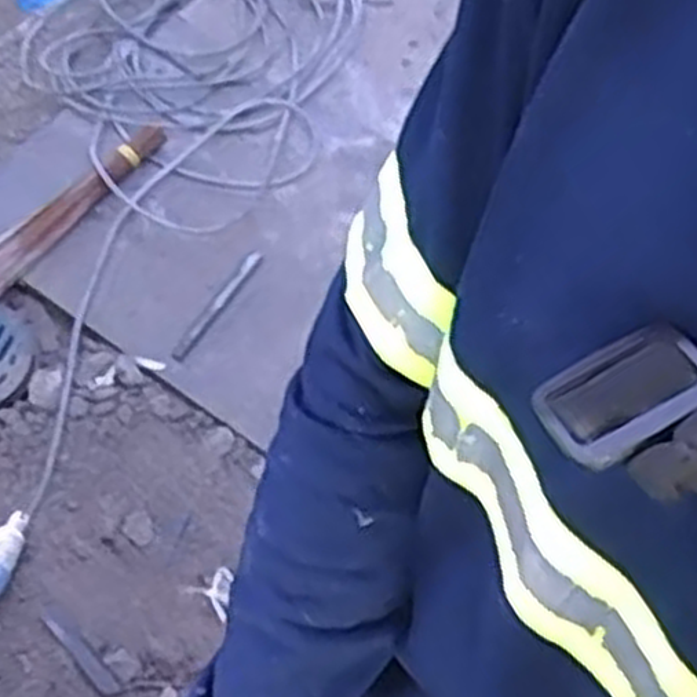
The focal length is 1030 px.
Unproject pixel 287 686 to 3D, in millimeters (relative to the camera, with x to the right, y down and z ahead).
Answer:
(-25, 140, 431)

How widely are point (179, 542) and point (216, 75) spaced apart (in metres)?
0.82

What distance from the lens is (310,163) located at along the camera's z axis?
170.8cm

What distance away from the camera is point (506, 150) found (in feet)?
0.99

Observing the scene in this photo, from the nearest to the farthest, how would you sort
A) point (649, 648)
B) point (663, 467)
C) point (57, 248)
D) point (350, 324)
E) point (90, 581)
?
point (663, 467) < point (649, 648) < point (350, 324) < point (90, 581) < point (57, 248)

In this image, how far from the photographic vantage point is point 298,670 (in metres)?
0.43

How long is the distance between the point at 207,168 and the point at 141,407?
43.0 cm

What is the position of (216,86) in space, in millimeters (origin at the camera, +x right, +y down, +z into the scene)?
(-227, -453, 1767)

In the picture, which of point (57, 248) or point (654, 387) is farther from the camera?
point (57, 248)

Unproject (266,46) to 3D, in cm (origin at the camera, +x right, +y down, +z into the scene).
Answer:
(-14.5, -53.6, 181.7)

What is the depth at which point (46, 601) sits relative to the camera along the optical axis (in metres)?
1.38

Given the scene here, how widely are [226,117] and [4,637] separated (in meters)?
0.90

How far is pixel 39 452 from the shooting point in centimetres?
147.0

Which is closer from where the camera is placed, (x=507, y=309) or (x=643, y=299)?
(x=643, y=299)

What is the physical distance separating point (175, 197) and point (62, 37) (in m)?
0.44

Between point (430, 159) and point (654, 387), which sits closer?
point (654, 387)

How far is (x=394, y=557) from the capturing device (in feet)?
1.44

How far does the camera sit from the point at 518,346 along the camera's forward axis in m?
0.30

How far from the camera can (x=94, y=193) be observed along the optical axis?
1.62 meters

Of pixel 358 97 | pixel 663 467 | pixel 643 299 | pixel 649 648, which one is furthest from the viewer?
pixel 358 97

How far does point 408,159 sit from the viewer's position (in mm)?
393

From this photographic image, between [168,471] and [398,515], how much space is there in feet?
3.52

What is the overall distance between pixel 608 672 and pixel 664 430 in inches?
4.50
